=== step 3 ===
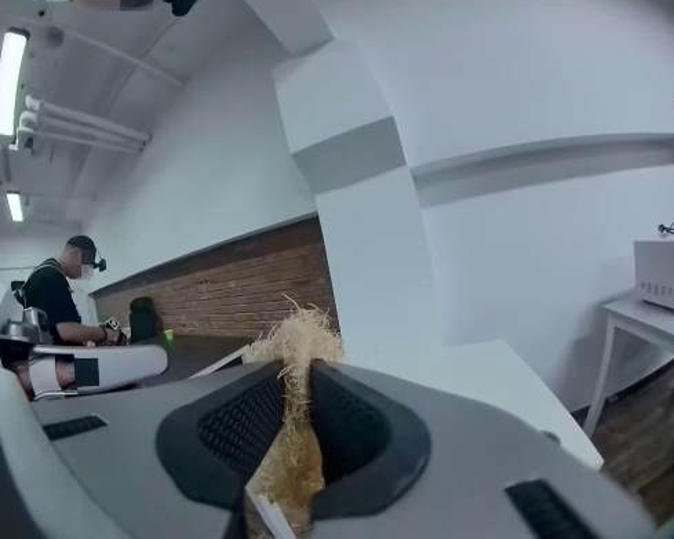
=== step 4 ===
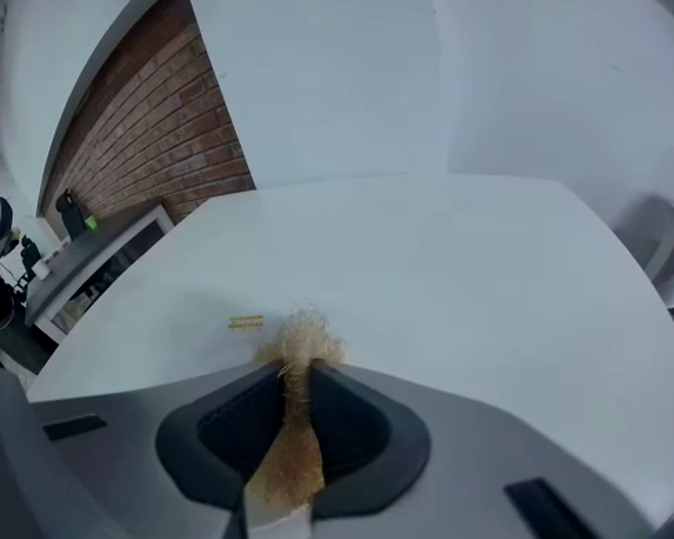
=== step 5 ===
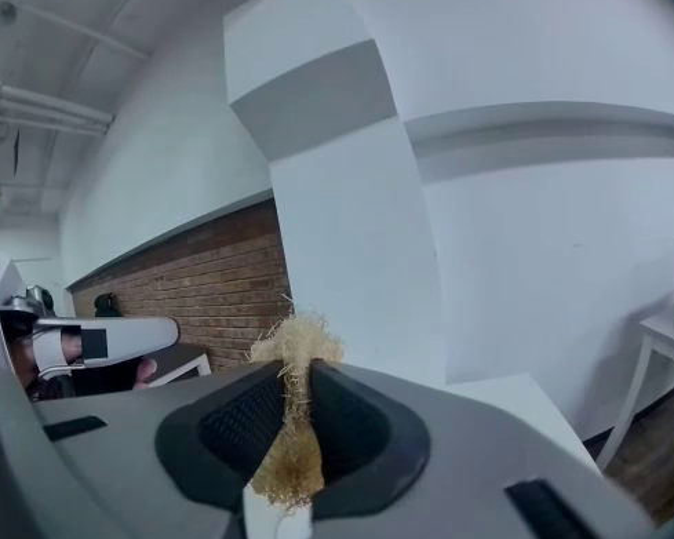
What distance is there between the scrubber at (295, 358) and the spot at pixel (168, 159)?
I get 122.2 centimetres.
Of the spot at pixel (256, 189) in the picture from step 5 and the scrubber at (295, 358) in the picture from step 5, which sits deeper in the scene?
The more distant is the spot at pixel (256, 189) in the picture from step 5.
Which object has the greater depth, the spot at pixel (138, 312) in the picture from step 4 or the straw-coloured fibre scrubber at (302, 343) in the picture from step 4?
The spot at pixel (138, 312) in the picture from step 4 lies farther out.
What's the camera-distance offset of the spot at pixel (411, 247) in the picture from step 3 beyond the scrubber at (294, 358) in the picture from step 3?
My estimate is 69.7 centimetres.
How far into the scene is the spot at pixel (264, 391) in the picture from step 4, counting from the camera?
Depth: 8.5 centimetres.
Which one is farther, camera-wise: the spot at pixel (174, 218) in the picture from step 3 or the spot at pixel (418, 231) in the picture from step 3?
The spot at pixel (174, 218) in the picture from step 3 is the more distant one.
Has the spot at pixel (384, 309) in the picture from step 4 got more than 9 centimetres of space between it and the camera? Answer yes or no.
Yes.
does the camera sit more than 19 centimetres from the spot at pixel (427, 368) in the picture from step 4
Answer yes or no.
No.
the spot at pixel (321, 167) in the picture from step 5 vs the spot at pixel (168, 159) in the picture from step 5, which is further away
Probably the spot at pixel (168, 159) in the picture from step 5.
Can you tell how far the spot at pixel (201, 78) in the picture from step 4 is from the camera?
The camera is 40.2 centimetres from the spot at pixel (201, 78) in the picture from step 4.
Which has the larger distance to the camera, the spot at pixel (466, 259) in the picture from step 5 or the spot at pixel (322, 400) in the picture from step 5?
Probably the spot at pixel (466, 259) in the picture from step 5.
